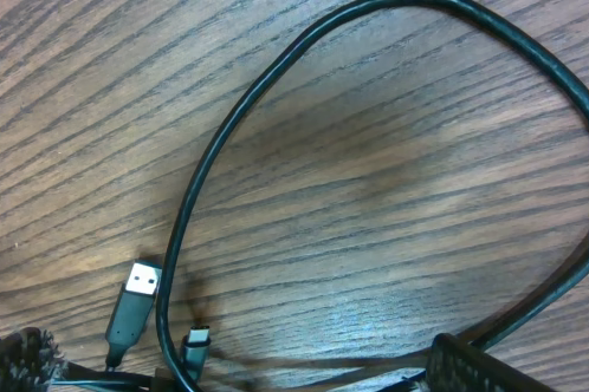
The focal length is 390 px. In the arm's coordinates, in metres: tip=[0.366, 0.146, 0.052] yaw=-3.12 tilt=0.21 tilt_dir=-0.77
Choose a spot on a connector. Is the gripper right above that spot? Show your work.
Connector: pixel (195, 343)
Spot straight below the gripper: (267, 257)
Offset right in the image: about -0.029 m
Offset up in the image: about -0.037 m
Image right, in the arm's axes = (cos(yaw), sin(yaw)) = (cos(-3.12), sin(-3.12)) = (-1.000, -0.022)
Image up, in the arm's axes = (-sin(yaw), cos(yaw)) = (0.022, -1.000)
Move = offset right * image right + offset up * image up = -0.029 * (-1.000, -0.022) + (-0.037) * (0.022, -1.000) = (0.028, 0.038) m
Target = tip + move = (0.366, 0.146) + (0.028, 0.038) = (0.394, 0.184) m
Length of the move = sqrt(0.028^2 + 0.038^2) = 0.047 m
Lined up (within 0.02 m)? 0.047 >= 0.02, so no
